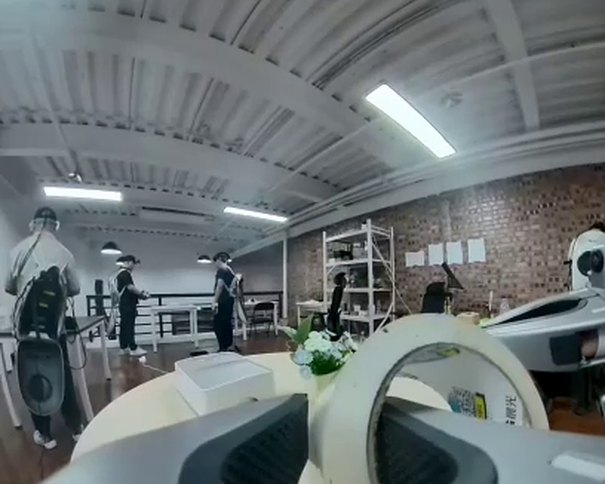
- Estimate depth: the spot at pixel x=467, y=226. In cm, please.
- I'd estimate 241.4 cm.
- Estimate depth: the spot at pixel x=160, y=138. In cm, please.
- I'd estimate 263.9 cm.
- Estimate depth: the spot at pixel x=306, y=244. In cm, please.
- I'd estimate 503.4 cm.
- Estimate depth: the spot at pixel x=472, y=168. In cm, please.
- I'd estimate 244.0 cm.
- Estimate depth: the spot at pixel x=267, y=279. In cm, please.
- I'd estimate 587.8 cm.
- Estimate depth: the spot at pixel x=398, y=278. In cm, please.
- I'd estimate 310.8 cm.
